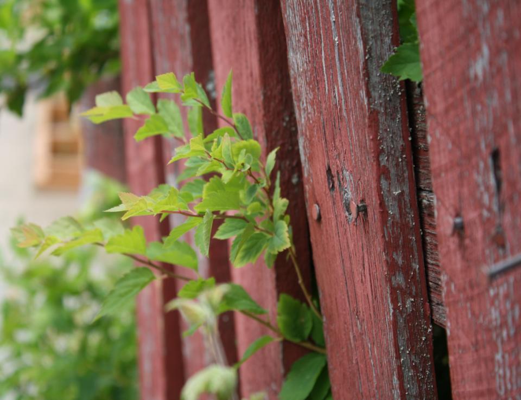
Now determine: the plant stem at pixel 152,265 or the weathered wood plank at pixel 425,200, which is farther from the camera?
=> the plant stem
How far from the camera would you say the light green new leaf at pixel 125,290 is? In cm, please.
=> 51.9 cm
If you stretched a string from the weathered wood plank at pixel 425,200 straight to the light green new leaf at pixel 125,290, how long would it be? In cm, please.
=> 19.3 cm
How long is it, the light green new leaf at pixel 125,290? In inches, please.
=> 1.8 in
